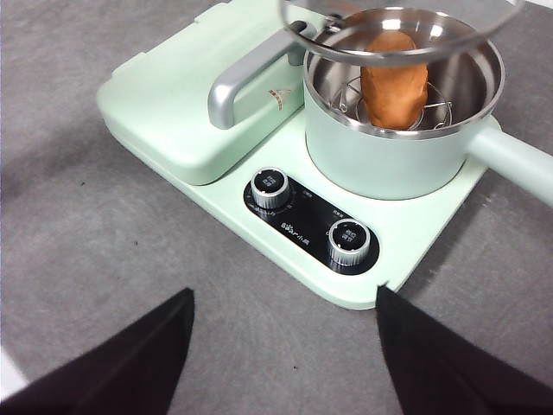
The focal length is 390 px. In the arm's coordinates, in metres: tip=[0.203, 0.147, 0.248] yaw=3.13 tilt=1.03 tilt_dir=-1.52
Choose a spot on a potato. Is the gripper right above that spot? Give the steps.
Potato: at (395, 79)
Going straight down, the gripper lands: below the image
Gap right in the image ≈ 0.081 m
Gap up in the image ≈ 0.219 m
Image right, in the arm's axes = (cos(yaw), sin(yaw)) = (cos(3.13), sin(3.13)) = (-1.000, 0.012)
Image up, in the arm's axes = (-sin(yaw), cos(yaw)) = (-0.012, -1.000)
Move = gap right × image right + gap up × image up = 0.081 × (-1.000, 0.012) + 0.219 × (-0.012, -1.000) = (-0.084, -0.218) m
Goal = tip + move = (0.203, 0.147) + (-0.084, -0.218) = (0.119, -0.071) m
Length of the move = √((-0.084)² + (-0.218)²) = 0.234 m
Lined up (within 0.02 m)? 0.234 ≥ 0.02, so no
